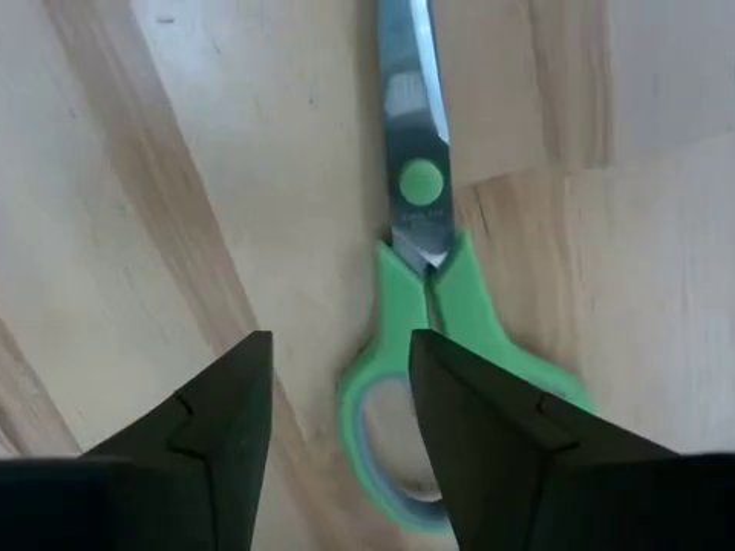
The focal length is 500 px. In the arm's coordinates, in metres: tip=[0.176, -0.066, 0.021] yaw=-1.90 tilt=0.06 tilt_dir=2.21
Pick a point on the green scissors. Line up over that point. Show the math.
Green scissors: pixel (427, 265)
Going straight down, the gripper lands at: (348, 290)
Offset right in the image: about 0.021 m
Offset up in the image: about 0.010 m
Image right, in the arm's axes = (cos(yaw), sin(yaw)) = (cos(-1.90), sin(-1.90)) = (-0.323, -0.946)
Image up, in the arm's axes = (-sin(yaw), cos(yaw)) = (0.946, -0.323)
Move = offset right * image right + offset up * image up = 0.021 * (-0.323, -0.946) + 0.010 * (0.946, -0.323) = (0.003, -0.023) m
Target = tip + move = (0.176, -0.066) + (0.003, -0.023) = (0.179, -0.089) m
Distance to move = sqrt(0.003^2 + (-0.023)^2) = 0.023 m
Lined up to begin with (within 0.02 m)? 0.023 >= 0.02, so no
